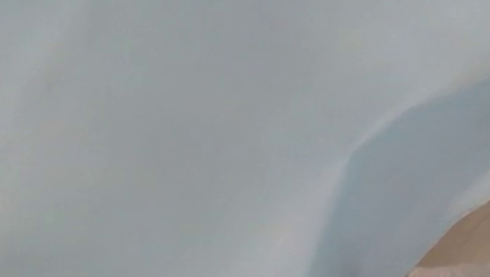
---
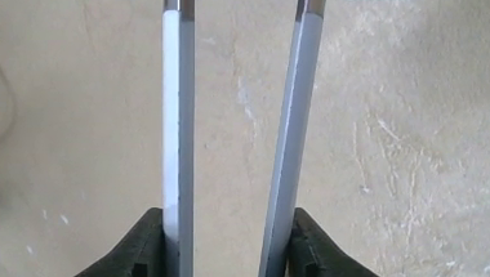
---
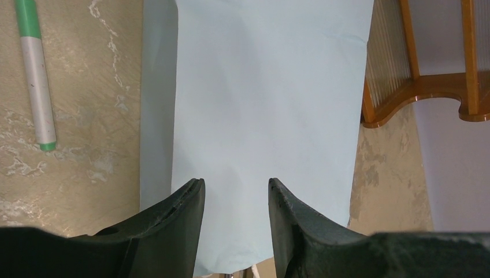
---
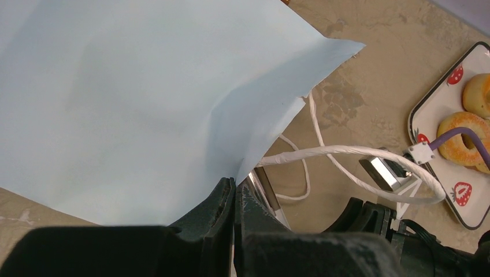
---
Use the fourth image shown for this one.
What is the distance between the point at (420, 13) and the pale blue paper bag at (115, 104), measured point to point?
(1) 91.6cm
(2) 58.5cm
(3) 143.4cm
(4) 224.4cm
2

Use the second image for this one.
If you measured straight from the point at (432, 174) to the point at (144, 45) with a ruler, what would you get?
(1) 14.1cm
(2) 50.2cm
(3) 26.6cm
1

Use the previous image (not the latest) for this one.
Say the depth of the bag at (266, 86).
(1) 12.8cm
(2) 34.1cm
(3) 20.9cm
3

